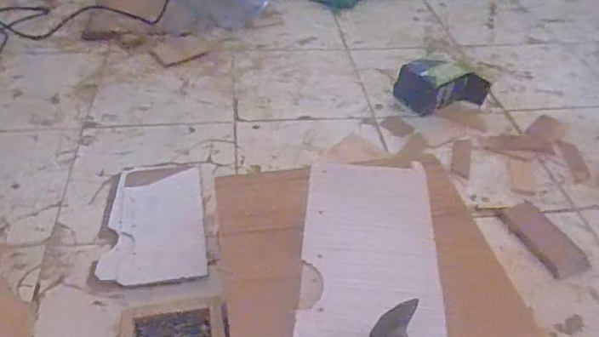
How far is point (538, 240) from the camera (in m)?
0.838
